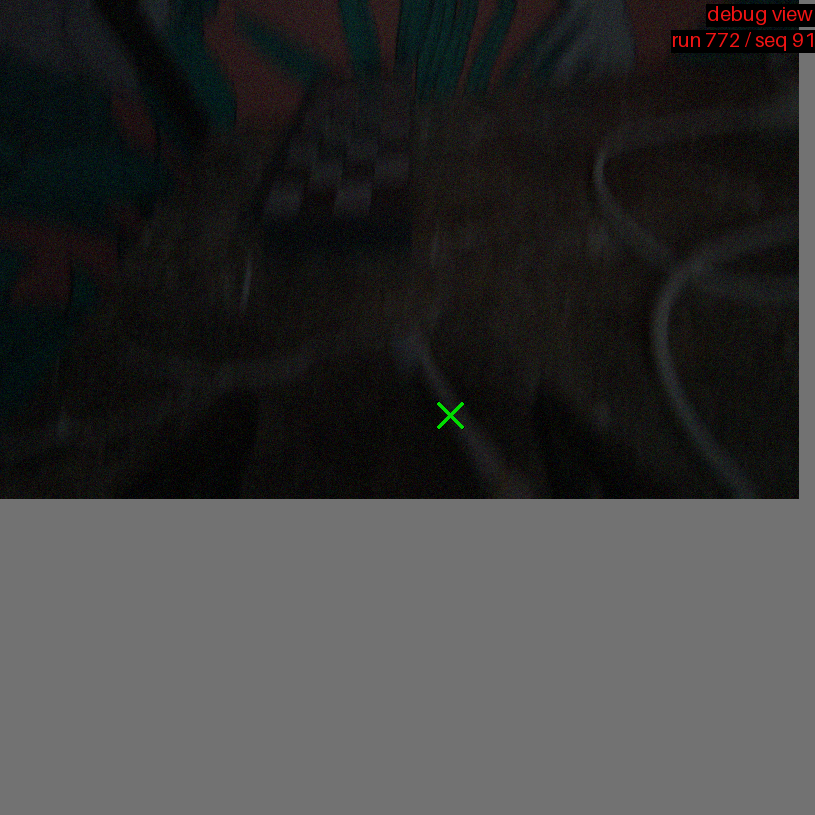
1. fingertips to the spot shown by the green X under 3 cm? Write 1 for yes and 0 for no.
0
